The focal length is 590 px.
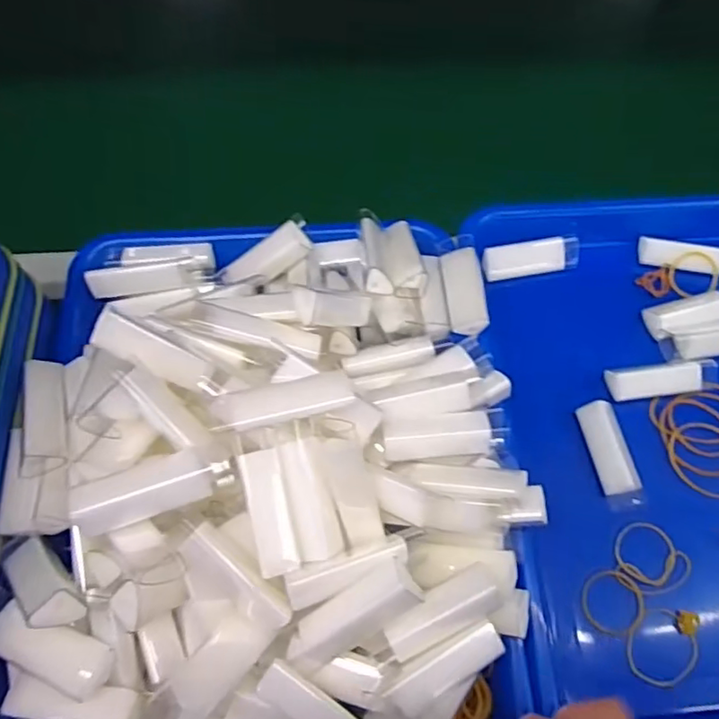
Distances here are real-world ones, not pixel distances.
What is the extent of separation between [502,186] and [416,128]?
0.131 metres

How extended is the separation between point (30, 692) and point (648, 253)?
43.1 cm

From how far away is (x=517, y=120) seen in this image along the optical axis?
0.746 meters

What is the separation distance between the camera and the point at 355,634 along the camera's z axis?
255mm

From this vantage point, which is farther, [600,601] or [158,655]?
[600,601]

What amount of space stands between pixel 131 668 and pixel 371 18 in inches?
81.67

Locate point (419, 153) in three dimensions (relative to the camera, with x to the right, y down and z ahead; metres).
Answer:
(0.081, -0.263, 0.779)

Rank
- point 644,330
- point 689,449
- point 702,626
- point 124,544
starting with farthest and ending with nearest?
point 644,330, point 689,449, point 702,626, point 124,544

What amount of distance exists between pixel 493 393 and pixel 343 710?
171 mm

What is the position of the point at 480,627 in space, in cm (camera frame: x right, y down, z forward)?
(5.6, 12.4, 25.8)

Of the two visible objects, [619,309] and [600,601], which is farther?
[619,309]

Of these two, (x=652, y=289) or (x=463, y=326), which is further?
(x=652, y=289)

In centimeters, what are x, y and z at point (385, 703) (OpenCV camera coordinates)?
(1.2, 14.8, 24.1)

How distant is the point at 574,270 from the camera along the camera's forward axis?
40.5cm

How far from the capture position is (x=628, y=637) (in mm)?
294

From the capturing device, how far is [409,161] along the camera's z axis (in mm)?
782

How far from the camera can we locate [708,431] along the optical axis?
34.6cm

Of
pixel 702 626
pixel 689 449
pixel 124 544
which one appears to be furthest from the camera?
pixel 689 449

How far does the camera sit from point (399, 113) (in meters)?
0.773

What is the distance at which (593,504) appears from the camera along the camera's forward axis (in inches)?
12.97

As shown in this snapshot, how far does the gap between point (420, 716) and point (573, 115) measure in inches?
27.41

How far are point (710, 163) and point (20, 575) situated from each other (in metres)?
0.721

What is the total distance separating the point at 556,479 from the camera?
0.339 meters
